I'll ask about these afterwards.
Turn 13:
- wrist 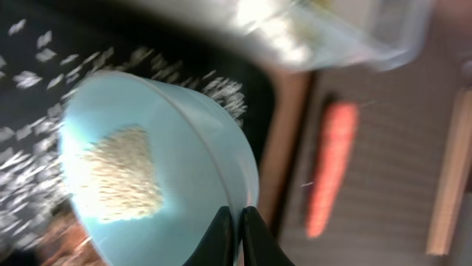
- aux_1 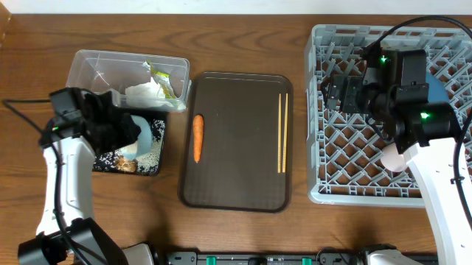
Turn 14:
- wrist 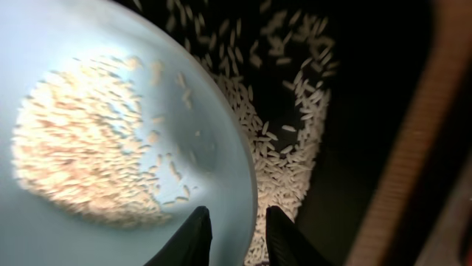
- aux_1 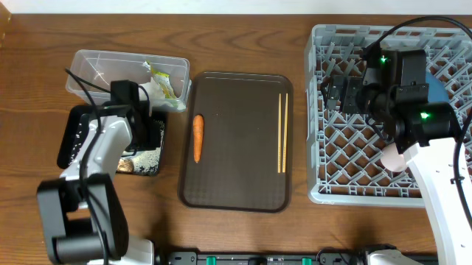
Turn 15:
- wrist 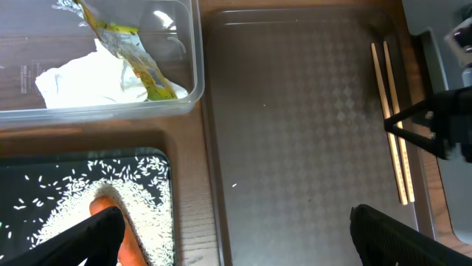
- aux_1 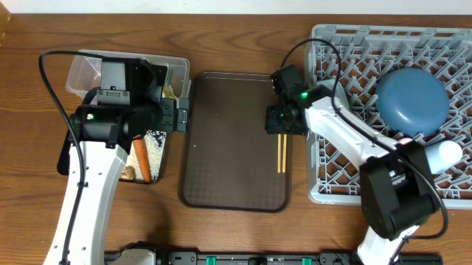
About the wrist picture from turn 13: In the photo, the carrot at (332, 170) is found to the right of the gripper.
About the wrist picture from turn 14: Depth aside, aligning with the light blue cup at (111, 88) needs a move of 2.3 inches to the left and 1.6 inches up.
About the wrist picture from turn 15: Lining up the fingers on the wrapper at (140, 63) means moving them 4.4 inches to the left and 0.9 inches up.
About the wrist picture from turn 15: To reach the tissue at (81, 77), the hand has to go left.
